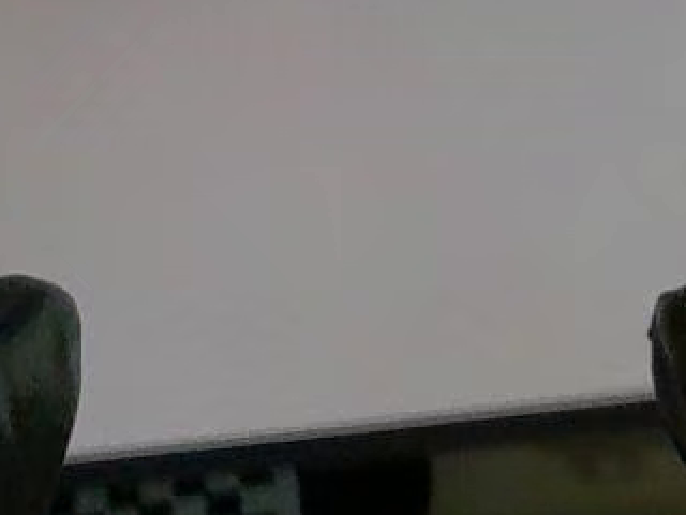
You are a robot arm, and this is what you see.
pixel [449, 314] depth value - 10.6 in
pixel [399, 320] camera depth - 10.6 in
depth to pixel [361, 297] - 11.0 in
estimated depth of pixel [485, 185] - 12.5 in
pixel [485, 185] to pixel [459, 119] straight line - 1.9 in
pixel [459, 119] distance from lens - 13.9 in
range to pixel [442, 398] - 9.7 in
